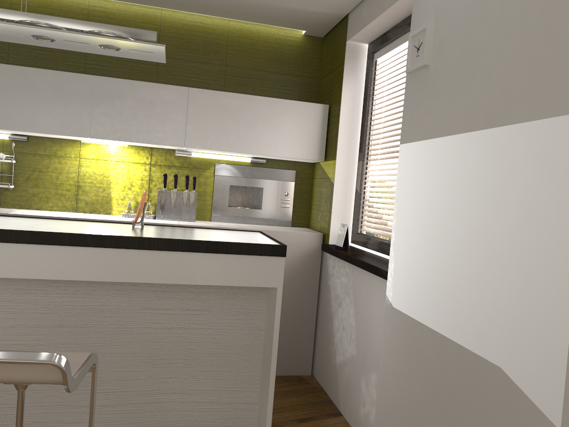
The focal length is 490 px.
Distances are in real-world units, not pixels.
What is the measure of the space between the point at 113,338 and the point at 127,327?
0.27 feet

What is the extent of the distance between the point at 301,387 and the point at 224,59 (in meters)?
2.56

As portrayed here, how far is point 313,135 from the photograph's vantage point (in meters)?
3.76

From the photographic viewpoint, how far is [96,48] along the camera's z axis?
2.37 meters

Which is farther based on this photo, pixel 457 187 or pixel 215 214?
pixel 215 214

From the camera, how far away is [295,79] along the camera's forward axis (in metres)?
4.04

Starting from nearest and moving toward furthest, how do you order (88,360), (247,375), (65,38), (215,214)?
1. (88,360)
2. (65,38)
3. (247,375)
4. (215,214)

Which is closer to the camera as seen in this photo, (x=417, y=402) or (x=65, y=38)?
(x=417, y=402)

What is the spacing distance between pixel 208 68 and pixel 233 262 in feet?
7.23

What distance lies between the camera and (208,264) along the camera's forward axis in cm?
216

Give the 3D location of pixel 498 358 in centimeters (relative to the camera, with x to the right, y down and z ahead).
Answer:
(68, 46, 156)

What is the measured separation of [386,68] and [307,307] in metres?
9.36

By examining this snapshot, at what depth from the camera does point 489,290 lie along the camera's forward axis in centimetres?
162

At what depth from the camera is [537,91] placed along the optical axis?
147cm

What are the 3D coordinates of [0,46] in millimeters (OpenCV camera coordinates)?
(-2044, -1197, 3543)

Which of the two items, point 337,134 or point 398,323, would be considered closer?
point 398,323

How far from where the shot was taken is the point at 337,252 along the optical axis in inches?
129

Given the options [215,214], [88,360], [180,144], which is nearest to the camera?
[88,360]

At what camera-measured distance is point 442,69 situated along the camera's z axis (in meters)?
2.01

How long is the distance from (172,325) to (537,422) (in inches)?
62.0

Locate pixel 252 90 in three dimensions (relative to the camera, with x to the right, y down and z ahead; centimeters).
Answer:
(-26, -99, 397)

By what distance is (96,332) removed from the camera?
2272 millimetres

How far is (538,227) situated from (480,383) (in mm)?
569
